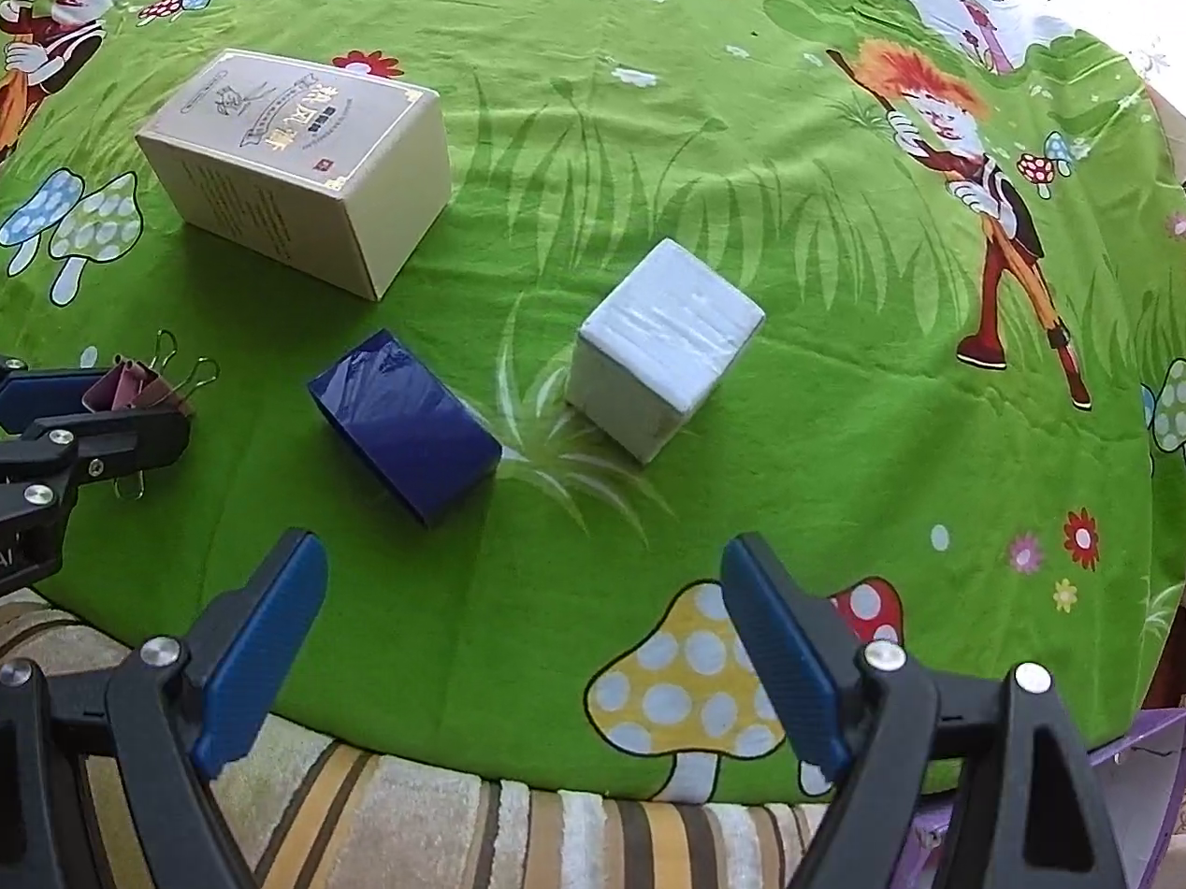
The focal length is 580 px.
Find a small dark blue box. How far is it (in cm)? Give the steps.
Position in the image: (399, 417)
Opposite edges: (364, 461), (445, 386)
Span in the image = sqrt((445 - 364)^2 + (461 - 386)^2) = 110 px
Real span: about 2.9 cm
Distance = focal length * real span / span in the image = 580 * 2.9 / 110 = 15.3 cm
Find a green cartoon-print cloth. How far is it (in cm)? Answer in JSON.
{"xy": [658, 37], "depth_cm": 25.7}
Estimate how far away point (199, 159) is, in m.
0.148
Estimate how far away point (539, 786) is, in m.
0.131
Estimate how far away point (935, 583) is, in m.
0.155
